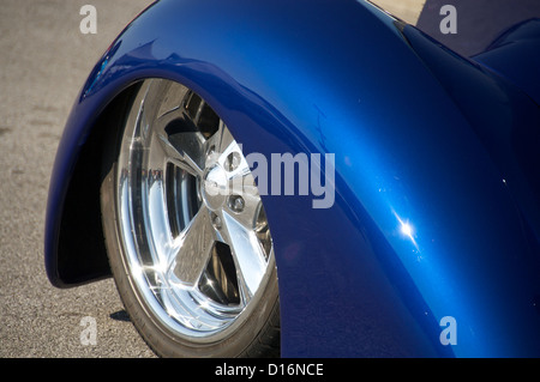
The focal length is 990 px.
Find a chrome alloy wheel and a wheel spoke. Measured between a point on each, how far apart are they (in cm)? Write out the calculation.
Chrome alloy wheel: pixel (189, 216), depth: about 167.9 cm
Wheel spoke: pixel (245, 256), depth: about 151.2 cm
Offset in the image plane: about 11.5 cm
Depth offset = 167.9 - 151.2 = 16.7 cm
Total distance = sqrt(offset in the image plane^2 + depth offset^2) = sqrt(11.5^2 + 16.7^2) = 20.3 cm
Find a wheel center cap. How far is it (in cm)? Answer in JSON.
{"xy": [215, 187], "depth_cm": 151.8}
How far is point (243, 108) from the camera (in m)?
1.264
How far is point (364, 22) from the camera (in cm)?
126.9
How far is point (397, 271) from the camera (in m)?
1.141
